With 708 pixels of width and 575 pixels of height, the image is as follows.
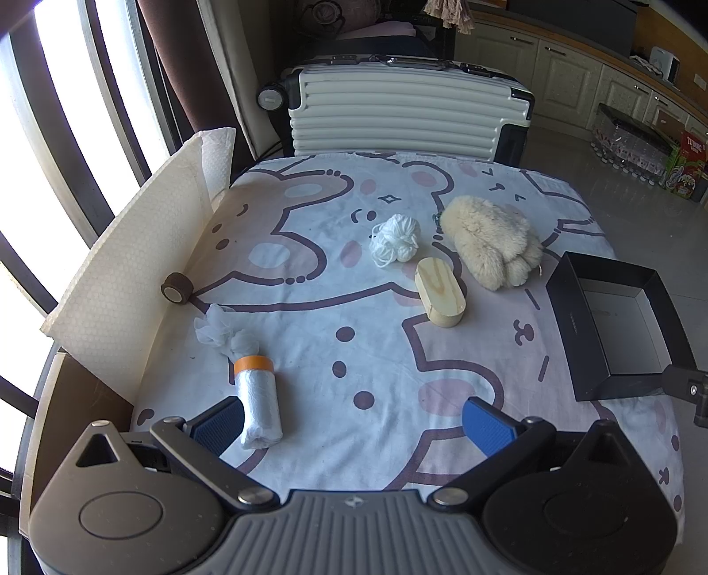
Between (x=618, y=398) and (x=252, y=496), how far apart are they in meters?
0.438

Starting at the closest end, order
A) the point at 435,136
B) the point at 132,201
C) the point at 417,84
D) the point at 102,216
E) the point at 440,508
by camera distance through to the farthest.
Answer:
the point at 440,508 → the point at 132,201 → the point at 102,216 → the point at 417,84 → the point at 435,136

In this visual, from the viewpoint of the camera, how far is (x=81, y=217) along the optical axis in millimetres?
341

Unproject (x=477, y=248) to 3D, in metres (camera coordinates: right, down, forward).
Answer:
(0.159, -0.096, 0.394)

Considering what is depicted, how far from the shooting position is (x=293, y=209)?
52.6cm

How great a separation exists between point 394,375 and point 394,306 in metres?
0.092

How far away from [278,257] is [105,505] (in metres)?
0.439

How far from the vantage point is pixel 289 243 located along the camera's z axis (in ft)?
1.556

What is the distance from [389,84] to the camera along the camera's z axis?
488mm

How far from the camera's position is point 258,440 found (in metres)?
0.297

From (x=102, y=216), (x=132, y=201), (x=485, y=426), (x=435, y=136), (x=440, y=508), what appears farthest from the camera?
(x=435, y=136)

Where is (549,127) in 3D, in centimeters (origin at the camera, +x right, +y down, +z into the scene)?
(94.2, -94.0, 116.9)

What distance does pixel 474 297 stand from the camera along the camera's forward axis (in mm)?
406

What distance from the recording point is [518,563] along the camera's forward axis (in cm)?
3.9

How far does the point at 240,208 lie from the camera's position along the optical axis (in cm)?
54.5

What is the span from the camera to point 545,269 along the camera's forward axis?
17.02 inches

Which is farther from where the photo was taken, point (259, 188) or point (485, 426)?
point (259, 188)

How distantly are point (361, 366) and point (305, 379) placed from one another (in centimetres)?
6.3

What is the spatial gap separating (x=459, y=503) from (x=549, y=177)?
29.57 inches

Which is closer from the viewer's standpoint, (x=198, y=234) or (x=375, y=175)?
(x=198, y=234)

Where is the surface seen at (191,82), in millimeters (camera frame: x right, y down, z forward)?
(-287, -431, 421)

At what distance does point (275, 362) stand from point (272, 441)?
9.5 cm

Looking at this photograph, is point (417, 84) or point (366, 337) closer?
point (366, 337)
